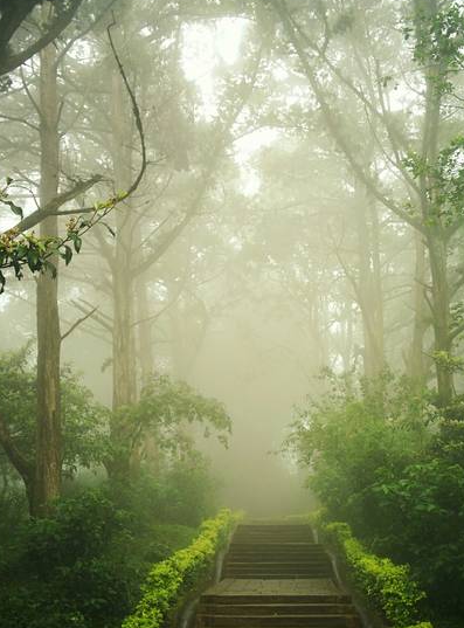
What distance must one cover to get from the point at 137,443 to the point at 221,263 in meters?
17.8

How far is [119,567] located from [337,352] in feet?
99.8

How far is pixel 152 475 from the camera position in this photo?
58.1ft

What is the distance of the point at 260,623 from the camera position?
8895 millimetres

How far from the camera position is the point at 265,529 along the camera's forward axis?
1765 cm

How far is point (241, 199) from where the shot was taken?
27.8 m

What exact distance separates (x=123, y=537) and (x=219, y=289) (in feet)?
99.4

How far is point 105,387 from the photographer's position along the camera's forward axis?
39.4m

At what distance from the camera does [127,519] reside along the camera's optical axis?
10987mm

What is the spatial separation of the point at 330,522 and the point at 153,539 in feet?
16.2

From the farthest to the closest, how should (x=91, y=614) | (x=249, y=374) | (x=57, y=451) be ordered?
(x=249, y=374)
(x=57, y=451)
(x=91, y=614)

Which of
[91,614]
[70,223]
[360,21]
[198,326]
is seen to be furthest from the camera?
[198,326]

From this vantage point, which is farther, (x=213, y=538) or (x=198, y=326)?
(x=198, y=326)

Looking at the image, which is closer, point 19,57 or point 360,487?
point 19,57

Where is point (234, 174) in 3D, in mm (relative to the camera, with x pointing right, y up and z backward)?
(118, 5383, -24550)

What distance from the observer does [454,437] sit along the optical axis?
10.5 metres

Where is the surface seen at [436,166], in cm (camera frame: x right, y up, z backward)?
(365, 260, -1100)

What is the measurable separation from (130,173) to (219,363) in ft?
76.4

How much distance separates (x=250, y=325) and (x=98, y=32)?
24459 mm

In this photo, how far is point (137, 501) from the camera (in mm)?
14030

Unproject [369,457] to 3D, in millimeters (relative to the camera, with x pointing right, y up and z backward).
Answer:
(2777, -2898, -12012)

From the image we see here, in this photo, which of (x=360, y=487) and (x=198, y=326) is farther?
(x=198, y=326)

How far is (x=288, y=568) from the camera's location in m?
12.8
